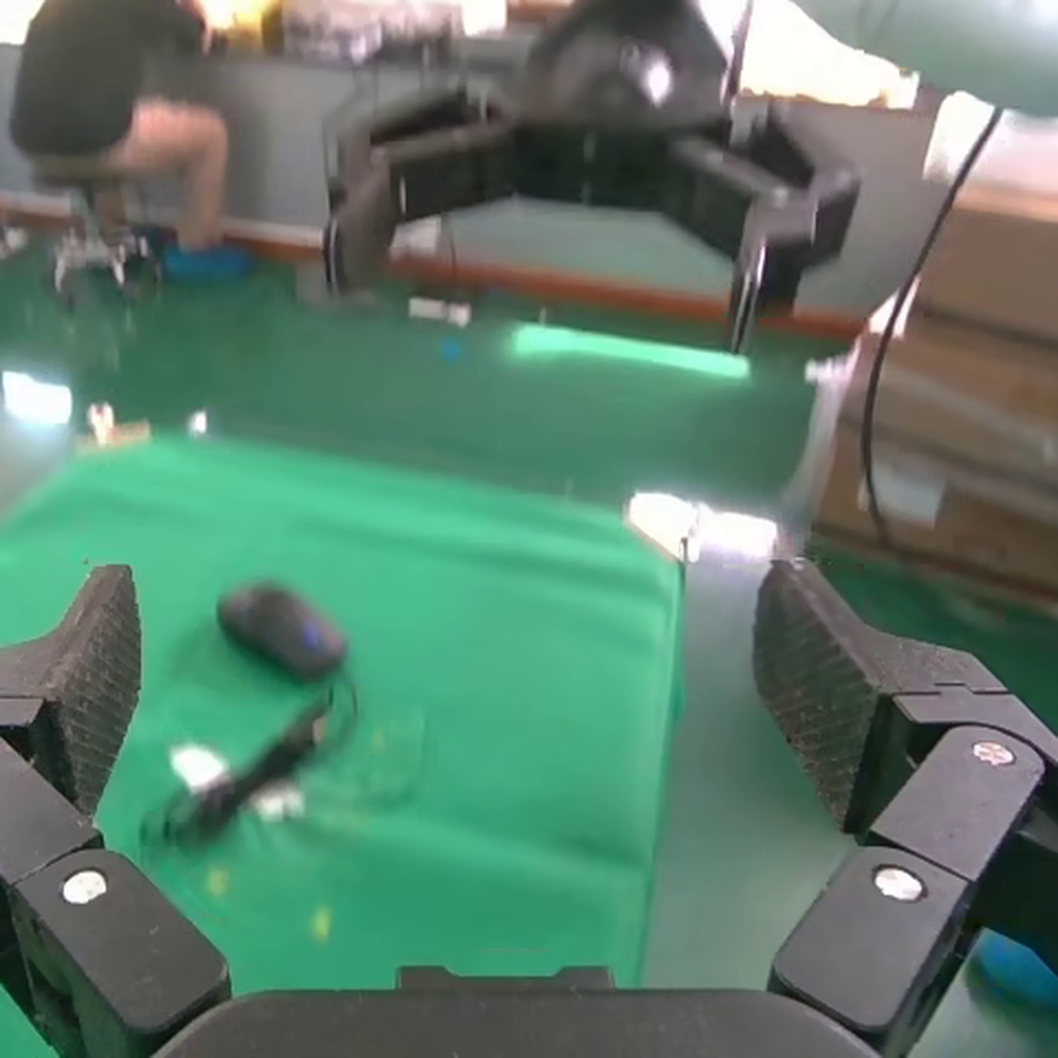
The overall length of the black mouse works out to 0.10 m.
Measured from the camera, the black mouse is 0.70 m away.
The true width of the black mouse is 0.05 m.
